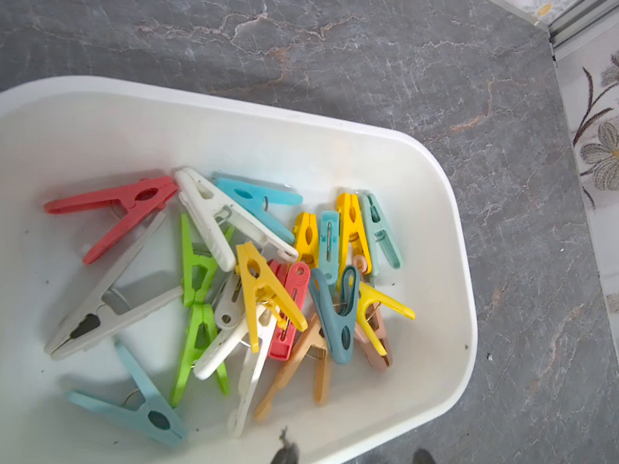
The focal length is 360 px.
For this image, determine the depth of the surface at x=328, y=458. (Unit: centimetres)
15.5
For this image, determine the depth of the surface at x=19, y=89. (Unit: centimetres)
13.5
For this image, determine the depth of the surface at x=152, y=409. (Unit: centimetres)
17.5
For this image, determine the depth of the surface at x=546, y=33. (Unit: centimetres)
51.8
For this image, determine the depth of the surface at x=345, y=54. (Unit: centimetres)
30.5
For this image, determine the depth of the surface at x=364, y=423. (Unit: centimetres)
18.4
